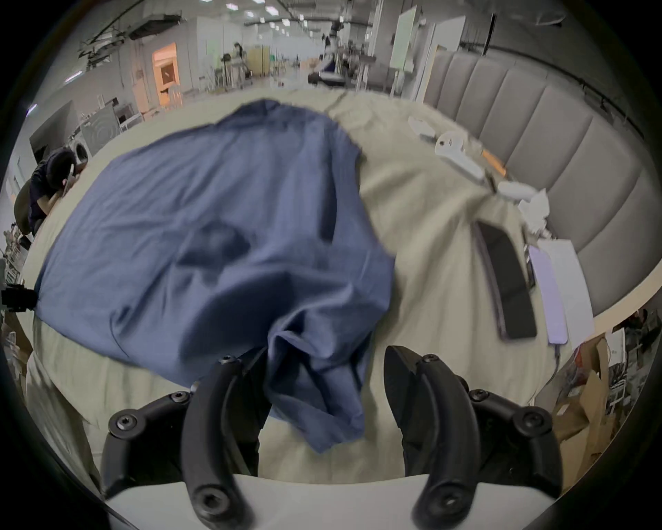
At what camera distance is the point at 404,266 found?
0.544 feet

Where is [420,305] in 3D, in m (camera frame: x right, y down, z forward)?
(0.073, 0.033, 0.147)

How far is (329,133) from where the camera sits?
0.918 feet

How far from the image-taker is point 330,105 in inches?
17.23

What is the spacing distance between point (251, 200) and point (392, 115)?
50.8cm

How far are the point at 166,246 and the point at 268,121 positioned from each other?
0.316 meters

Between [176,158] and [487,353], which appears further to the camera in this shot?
[176,158]

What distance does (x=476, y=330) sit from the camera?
13.6 centimetres

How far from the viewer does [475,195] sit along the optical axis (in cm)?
25.4

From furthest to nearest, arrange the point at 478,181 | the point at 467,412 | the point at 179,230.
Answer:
the point at 478,181
the point at 179,230
the point at 467,412

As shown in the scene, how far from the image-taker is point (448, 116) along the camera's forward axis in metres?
0.550

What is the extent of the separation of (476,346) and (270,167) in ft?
1.002

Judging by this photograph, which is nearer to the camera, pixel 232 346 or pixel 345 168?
pixel 232 346

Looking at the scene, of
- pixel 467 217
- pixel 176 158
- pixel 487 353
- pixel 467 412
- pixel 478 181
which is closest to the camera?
pixel 467 412

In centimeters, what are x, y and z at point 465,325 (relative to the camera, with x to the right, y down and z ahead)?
(11.7, 5.2, 13.9)

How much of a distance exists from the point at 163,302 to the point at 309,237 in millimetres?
140

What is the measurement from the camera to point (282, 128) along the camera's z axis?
12.08 inches

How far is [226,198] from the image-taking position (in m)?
0.196

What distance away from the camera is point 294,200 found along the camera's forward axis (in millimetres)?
200

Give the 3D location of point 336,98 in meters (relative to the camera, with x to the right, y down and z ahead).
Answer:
(0.017, -0.569, 0.508)

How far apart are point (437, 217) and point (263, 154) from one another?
25.7 centimetres

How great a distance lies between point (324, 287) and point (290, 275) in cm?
2.6

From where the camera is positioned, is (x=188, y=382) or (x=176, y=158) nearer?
(x=188, y=382)
